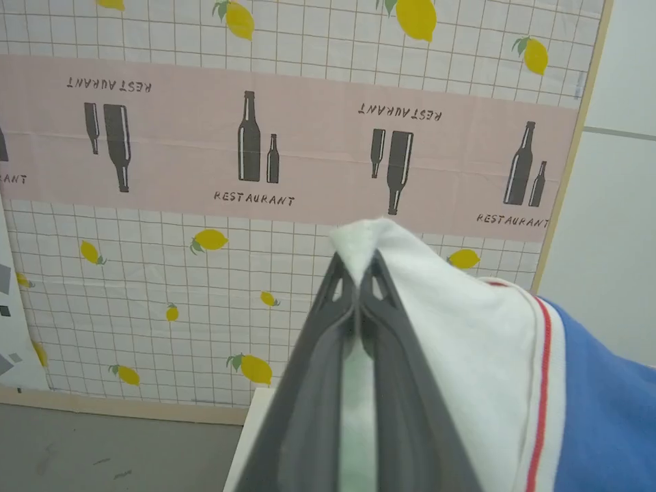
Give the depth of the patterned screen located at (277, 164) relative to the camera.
about 27.7 inches
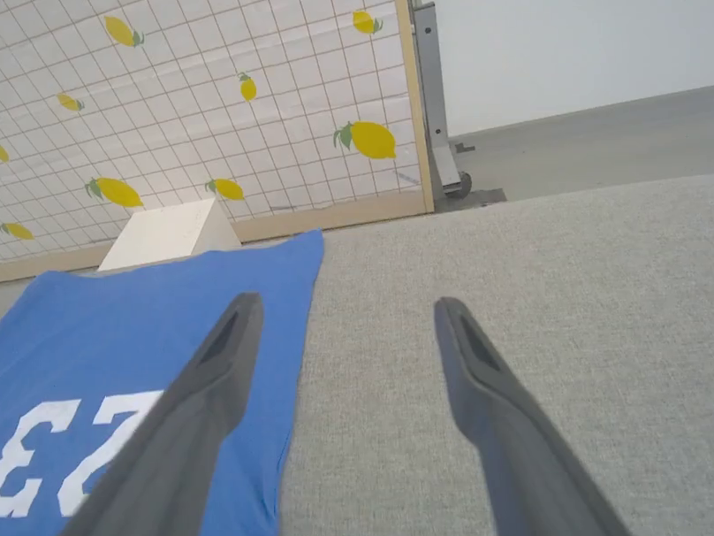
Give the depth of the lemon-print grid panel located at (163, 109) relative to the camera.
about 32.4 inches
